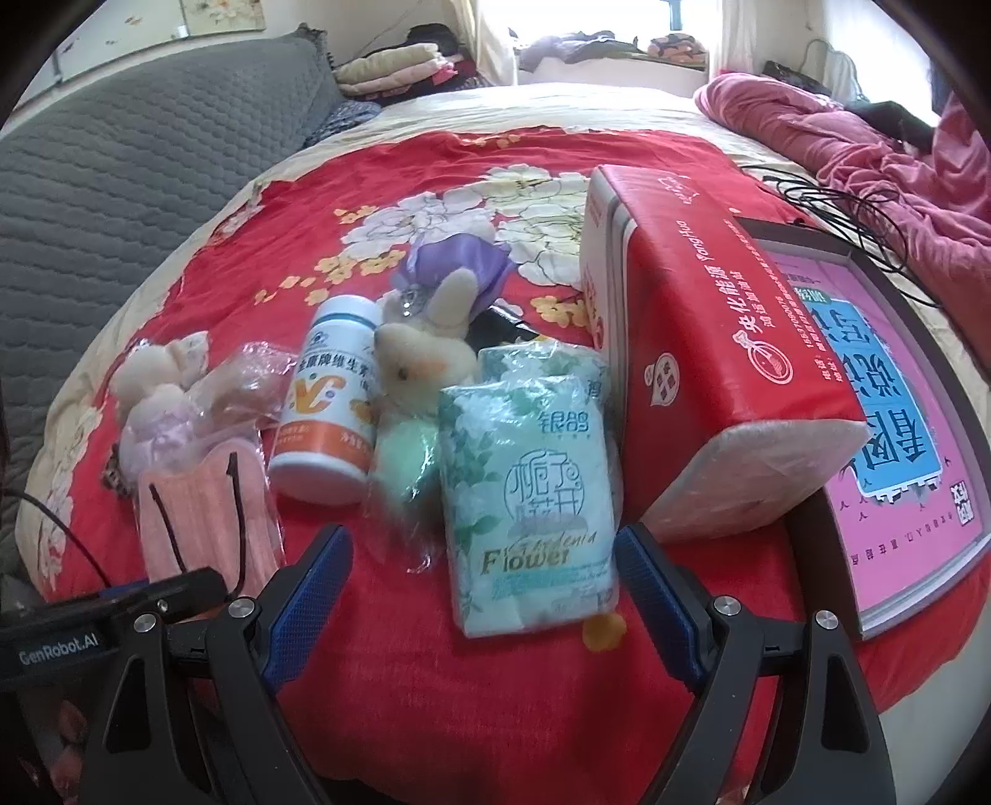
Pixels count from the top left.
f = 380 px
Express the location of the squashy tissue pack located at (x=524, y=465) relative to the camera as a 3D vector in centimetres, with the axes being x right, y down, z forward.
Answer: (1.1, 1.2, 10.9)
